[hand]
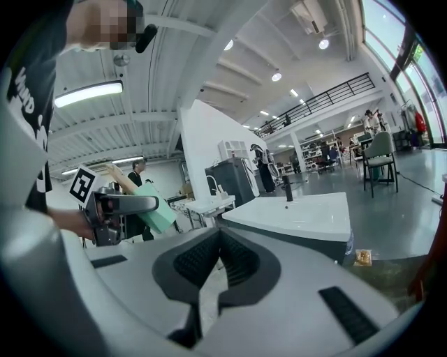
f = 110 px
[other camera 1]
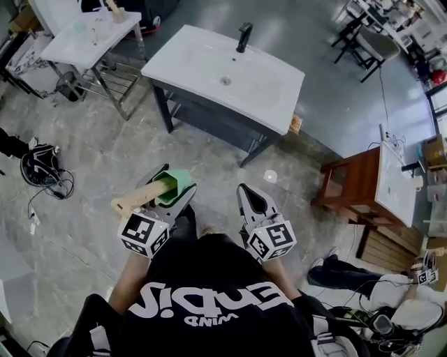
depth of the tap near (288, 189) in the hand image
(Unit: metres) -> 0.63 m
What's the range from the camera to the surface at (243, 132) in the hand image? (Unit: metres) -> 4.17 m
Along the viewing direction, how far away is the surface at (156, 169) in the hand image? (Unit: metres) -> 4.12 m
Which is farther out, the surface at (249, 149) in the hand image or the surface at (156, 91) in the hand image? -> the surface at (249, 149) in the hand image
